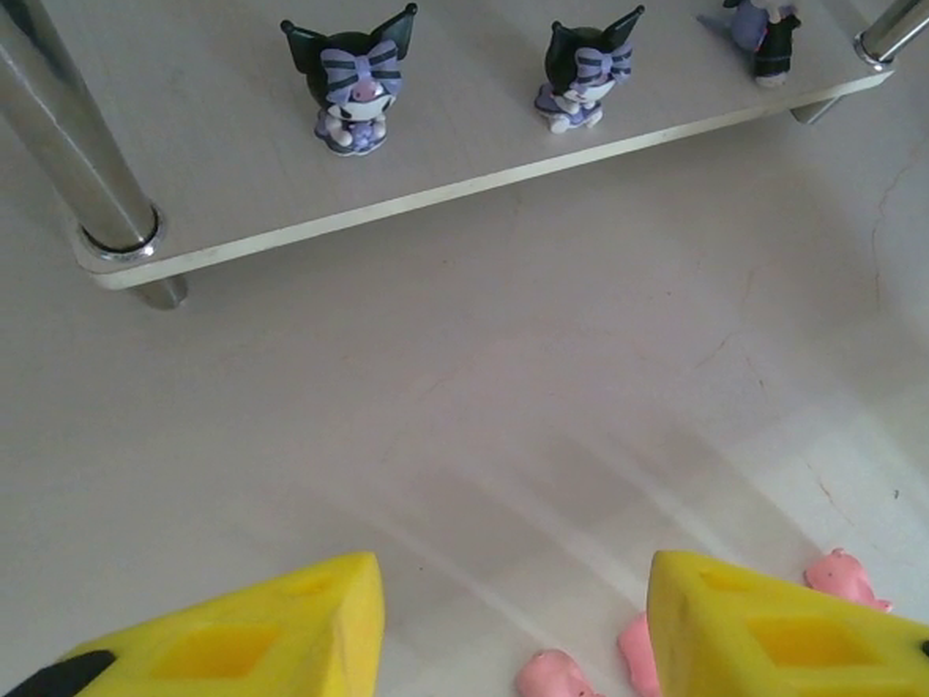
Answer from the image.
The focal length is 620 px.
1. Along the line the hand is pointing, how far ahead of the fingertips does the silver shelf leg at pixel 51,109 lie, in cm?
11.6
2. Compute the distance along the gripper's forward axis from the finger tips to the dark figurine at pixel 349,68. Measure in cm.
19.0
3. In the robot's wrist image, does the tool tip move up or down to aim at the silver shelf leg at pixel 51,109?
up
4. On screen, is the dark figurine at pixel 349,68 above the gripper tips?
yes
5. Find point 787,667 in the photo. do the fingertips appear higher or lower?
higher
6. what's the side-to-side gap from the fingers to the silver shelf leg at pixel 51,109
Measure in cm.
left: 13.1
